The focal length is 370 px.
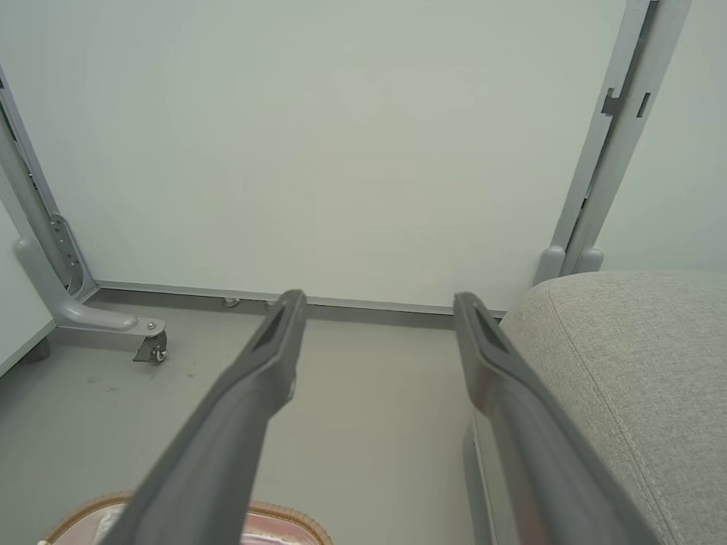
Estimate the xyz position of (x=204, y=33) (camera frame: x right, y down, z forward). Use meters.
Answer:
(-0.232, -0.350, 0.533)

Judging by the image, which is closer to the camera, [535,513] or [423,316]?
[535,513]

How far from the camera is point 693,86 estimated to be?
0.510 m

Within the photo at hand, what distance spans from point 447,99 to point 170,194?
51.3cm

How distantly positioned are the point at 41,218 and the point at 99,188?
5.40 inches

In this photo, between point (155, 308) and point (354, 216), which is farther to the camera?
point (155, 308)

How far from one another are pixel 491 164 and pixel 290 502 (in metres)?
0.593

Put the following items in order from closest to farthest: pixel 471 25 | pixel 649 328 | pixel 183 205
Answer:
pixel 649 328, pixel 471 25, pixel 183 205

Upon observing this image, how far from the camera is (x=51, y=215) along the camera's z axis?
0.714m

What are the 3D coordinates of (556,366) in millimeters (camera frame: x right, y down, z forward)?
(174, 85, 331)

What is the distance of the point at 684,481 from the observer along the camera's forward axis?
0.712 ft

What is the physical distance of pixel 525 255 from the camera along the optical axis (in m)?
0.683

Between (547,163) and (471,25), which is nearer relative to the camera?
(471,25)

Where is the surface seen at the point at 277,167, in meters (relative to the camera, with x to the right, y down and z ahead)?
(-0.147, -0.180, 0.635)

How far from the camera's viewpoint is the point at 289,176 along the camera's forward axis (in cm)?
64.3

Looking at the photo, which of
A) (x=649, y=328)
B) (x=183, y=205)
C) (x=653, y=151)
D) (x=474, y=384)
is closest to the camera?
(x=474, y=384)

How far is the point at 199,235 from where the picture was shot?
2.370 feet

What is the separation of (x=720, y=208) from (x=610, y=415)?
0.572 meters

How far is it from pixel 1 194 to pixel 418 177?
0.675 m

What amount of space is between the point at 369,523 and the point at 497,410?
52.1 centimetres

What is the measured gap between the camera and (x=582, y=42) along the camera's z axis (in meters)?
0.499

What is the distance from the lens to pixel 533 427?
2.64 inches

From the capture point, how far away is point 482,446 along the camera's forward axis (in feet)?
1.511
